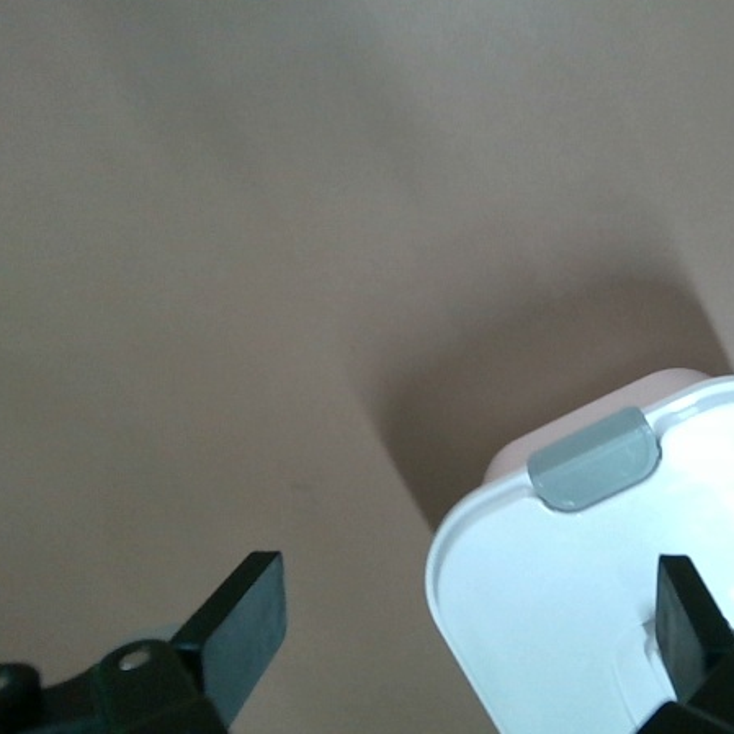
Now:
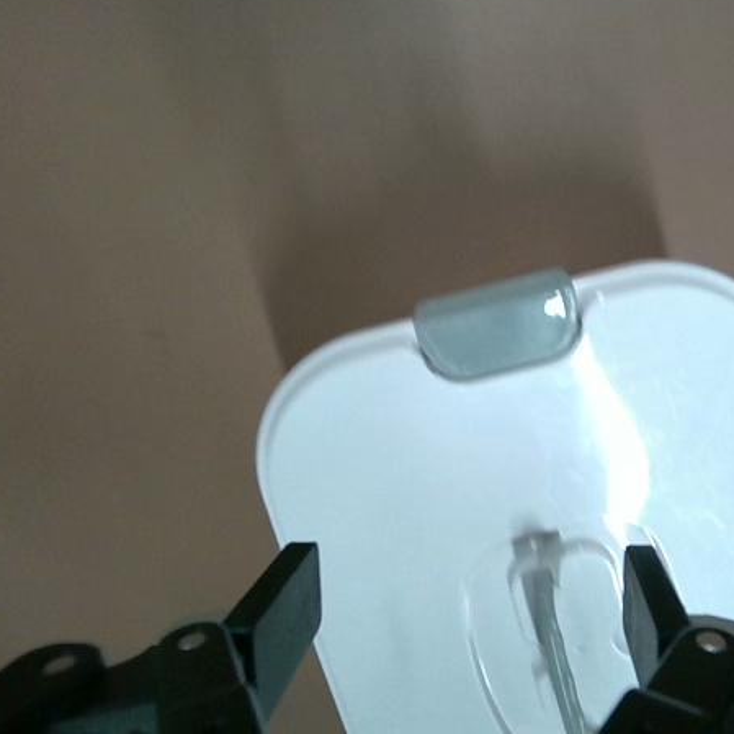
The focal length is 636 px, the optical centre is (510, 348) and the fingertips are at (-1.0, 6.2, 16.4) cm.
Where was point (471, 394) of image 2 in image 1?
[586, 520]
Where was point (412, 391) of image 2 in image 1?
[538, 527]
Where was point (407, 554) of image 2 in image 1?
[561, 652]
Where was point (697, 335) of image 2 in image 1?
out of view
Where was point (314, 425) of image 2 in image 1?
[467, 570]
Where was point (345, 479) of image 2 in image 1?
[500, 605]
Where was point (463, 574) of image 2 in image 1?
[610, 659]
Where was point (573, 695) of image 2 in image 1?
out of view
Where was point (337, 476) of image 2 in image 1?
[493, 604]
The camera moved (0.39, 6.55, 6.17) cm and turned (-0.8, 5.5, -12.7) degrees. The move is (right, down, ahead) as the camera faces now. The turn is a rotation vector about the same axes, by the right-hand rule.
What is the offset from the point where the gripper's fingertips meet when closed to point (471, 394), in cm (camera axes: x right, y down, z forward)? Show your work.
In image 1: (586, 520)
Lens distortion: small
Corrected for the turn = (586, 520) rotated by (0.8, -5.5, 12.7) degrees = (487, 516)
Shift in y = 516 − 394 = 122 px
Pixels from centre = 516 − 348 = 168 px
Depth = (focal length × move down − pixels from centre × move ahead) ÷ shift = (636 × 6.55 − 168 × 6.17) ÷ 122 = (4165.8 − 1036.56) ÷ 122 = 3129.24 ÷ 122 = 25.6 cm
Right of the camera = (x − centre x) × depth ÷ focal length = (471 − 510) × 25.6 ÷ 636 = -1.6 cm
Down from the camera = (y − centre y) × depth ÷ focal length = (394 − 348) × 25.6 ÷ 636 = 1.9 cm
From the fingertips = (right, down, depth) − fingertips = (-1.6, 1.9, 25.6) − (-1.0, 6.2, 16.4) = (-0.6, -4.3, 9.2) cm
Between the fingers? no
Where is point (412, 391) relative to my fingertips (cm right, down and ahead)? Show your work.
In image 1: (538, 527)
Lens distortion: small
Corrected for the turn = (538, 527) rotated by (0.8, -5.5, 12.7) degrees = (438, 513)
Shift in y = 513 − 391 = 122 px
Pixels from centre = 513 − 348 = 165 px
Depth = (focal length × move down − pixels from centre × move ahead) ÷ shift = (636 × 6.55 − 165 × 6.17) ÷ 122 = (4165.8 − 1018.05) ÷ 122 = 3147.75 ÷ 122 = 25.8 cm
Right of the camera = (x − centre x) × depth ÷ focal length = (412 − 510) × 25.8 ÷ 636 = -4.0 cm
Down from the camera = (y − centre y) × depth ÷ focal length = (391 − 348) × 25.8 ÷ 636 = 1.7 cm
From the fingertips = (right, down, depth) − fingertips = (-4.0, 1.7, 25.8) − (-1.0, 6.2, 16.4) = (-3.0, -4.5, 9.4) cm
Between the fingers? no
